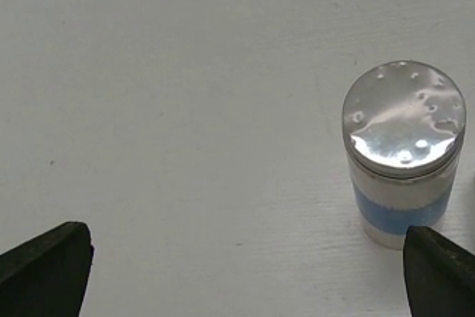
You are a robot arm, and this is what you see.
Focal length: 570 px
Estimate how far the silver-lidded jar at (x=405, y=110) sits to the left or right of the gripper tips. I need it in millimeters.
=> Roughly 70 millimeters right for the silver-lidded jar at (x=405, y=110).
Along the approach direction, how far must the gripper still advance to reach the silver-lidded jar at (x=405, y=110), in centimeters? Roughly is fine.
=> 11 centimeters in the pointing direction.
